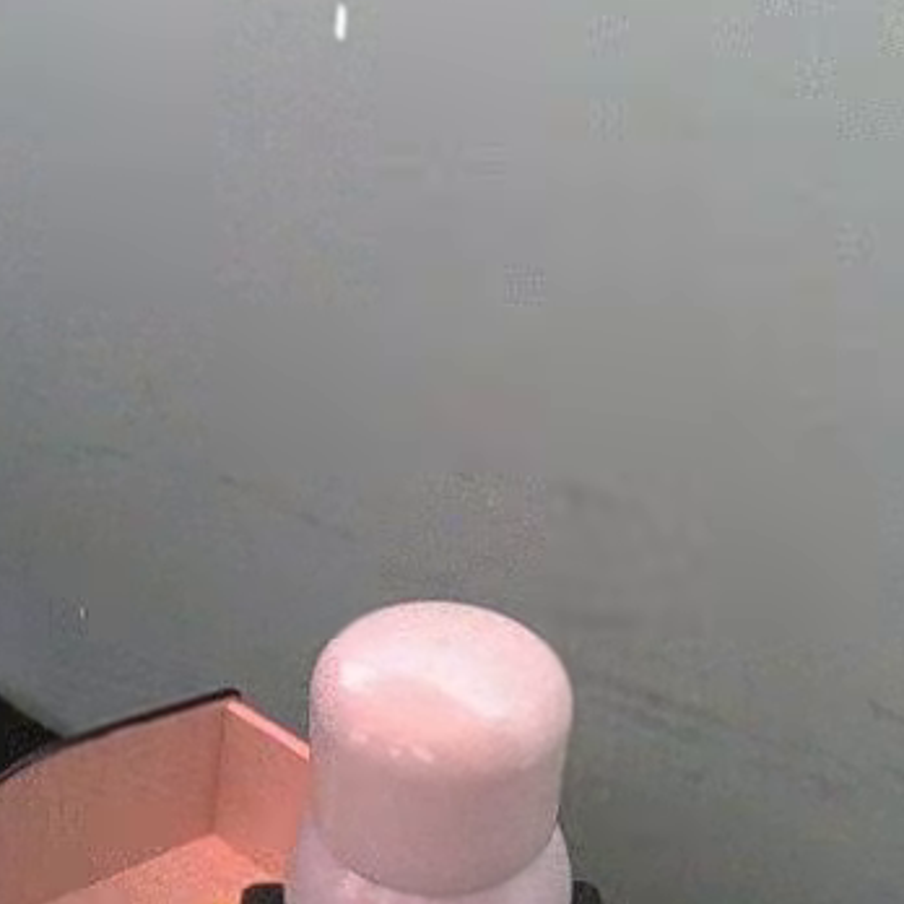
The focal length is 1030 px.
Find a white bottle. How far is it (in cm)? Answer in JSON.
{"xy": [427, 881], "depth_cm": 12.5}
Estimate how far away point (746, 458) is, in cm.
30.1
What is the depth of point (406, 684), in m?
0.120
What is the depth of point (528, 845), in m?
0.128
